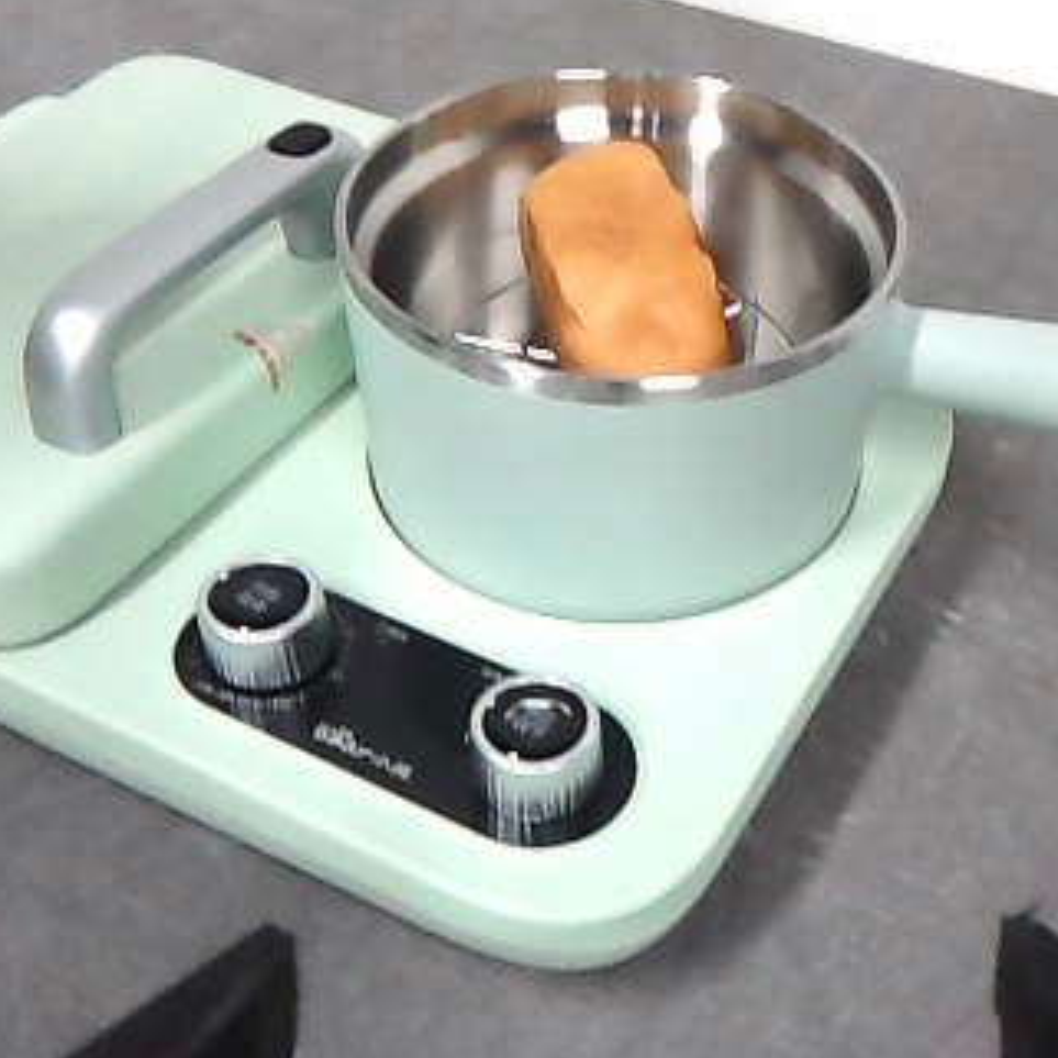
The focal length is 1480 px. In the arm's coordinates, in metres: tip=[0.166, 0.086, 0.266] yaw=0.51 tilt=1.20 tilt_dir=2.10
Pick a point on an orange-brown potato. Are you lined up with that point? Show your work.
Orange-brown potato: at (621, 255)
Spot straight below the gripper: below the image
Error right in the image ≈ -0.009 m
Error up in the image ≈ 0.291 m
Image right, in the arm's axes = (cos(yaw), sin(yaw)) = (cos(0.51), sin(0.51)) = (0.873, 0.488)
Image up, in the arm's axes = (-sin(yaw), cos(yaw)) = (-0.488, 0.873)
Move = error right · image right + error up · image up = -0.009 · (0.873, 0.488) + 0.291 · (-0.488, 0.873) = (-0.150, 0.250) m
Target = tip + move = (0.166, 0.086) + (-0.150, 0.250) = (0.016, 0.336) m
Length of the move = √((-0.150)² + 0.250²) = 0.292 m
Lined up (within 0.02 m)? 0.292 ≥ 0.02, so no
